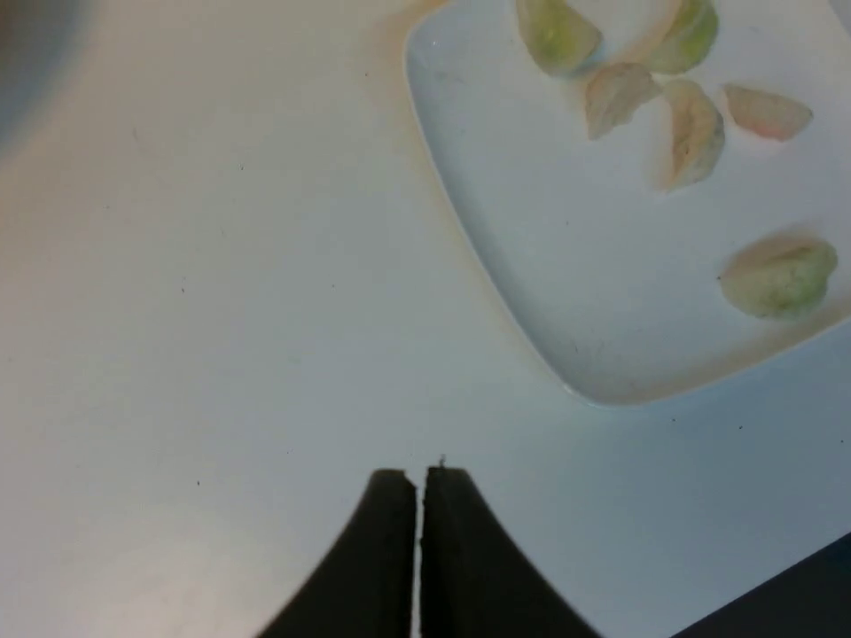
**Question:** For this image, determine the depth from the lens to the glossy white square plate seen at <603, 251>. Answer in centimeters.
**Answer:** 41.4

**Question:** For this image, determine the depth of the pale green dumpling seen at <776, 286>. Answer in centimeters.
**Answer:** 39.7

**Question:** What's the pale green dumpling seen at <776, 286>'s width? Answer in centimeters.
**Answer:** 3.3

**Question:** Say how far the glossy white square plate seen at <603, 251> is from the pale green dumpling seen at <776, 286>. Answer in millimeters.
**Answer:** 85

